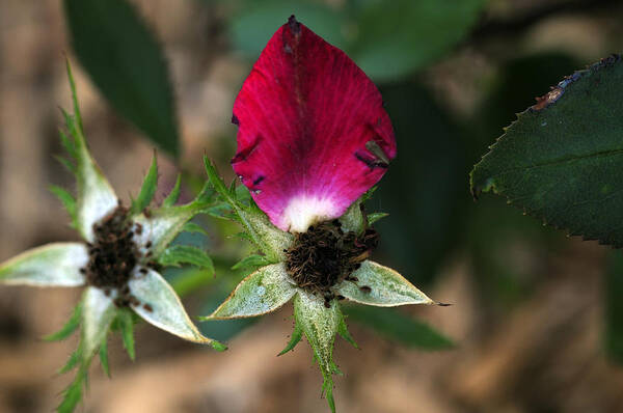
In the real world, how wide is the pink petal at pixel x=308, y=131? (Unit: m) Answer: 0.025 m
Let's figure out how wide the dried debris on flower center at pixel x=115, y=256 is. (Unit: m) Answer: 0.009 m
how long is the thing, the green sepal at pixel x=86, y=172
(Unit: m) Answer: 0.028 m
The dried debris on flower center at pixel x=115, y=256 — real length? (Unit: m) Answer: 0.015 m
